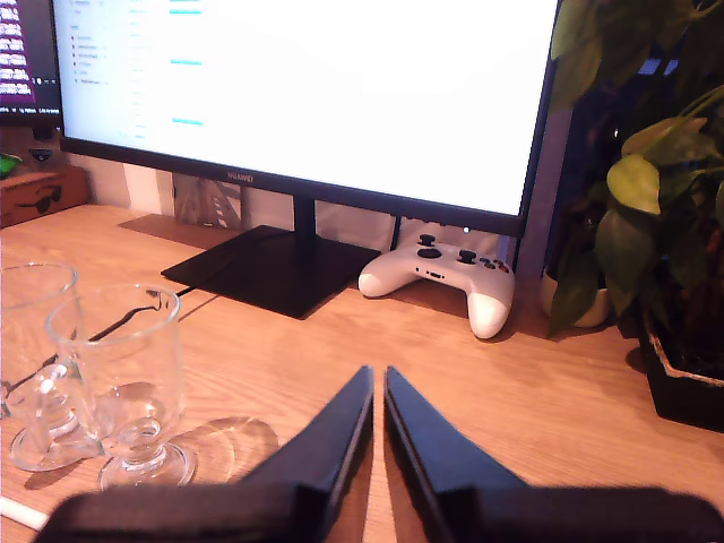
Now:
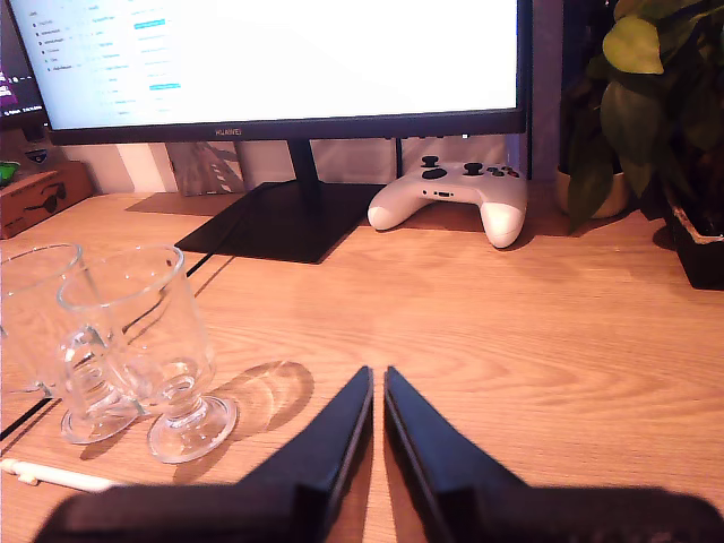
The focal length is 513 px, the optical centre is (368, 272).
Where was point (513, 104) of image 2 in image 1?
[516, 212]
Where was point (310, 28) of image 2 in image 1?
[340, 102]
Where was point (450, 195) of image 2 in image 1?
[442, 277]
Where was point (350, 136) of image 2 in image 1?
[357, 206]
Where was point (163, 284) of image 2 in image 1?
[154, 331]
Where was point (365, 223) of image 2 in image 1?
[354, 286]
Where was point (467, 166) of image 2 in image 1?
[462, 253]
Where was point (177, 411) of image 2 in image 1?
[136, 456]
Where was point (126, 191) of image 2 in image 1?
[121, 206]
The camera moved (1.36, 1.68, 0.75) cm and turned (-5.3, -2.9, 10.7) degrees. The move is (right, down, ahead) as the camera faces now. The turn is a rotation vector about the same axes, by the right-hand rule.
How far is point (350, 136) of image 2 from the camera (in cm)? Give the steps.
Match in image 1: (357, 206)
Lens distortion: small
Corrected for the turn = (357, 206) rotated by (5.3, 2.9, -10.7) degrees = (366, 158)
Parallax in y = 158 - 136 = 22 px
Pixels from centre = 158 - 272 = -114 px
Depth = (focal length × move down - pixels from centre × move ahead) / parallax = (513 × 1.68 - (-114) × 0.75) / 22 = (861.84 - (-85.5)) / 22 = 947.34 / 22 = 43.1 cm
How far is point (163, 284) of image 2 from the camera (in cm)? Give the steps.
Match in image 1: (154, 331)
Lens distortion: small
Corrected for the turn = (154, 331) rotated by (5.3, 2.9, -10.7) degrees = (195, 318)
Parallax in y = 318 - 284 = 34 px
Pixels from centre = 318 - 272 = 46 px
Depth = (focal length × move down - pixels from centre × move ahead) / parallax = (513 × 1.68 - 46 × 0.75) / 34 = (861.84 - 34.5) / 34 = 827.34 / 34 = 24.3 cm
